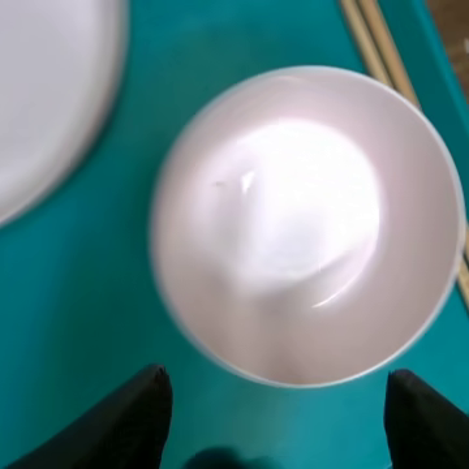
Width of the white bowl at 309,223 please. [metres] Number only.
0.127
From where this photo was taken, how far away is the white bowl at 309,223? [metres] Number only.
0.203
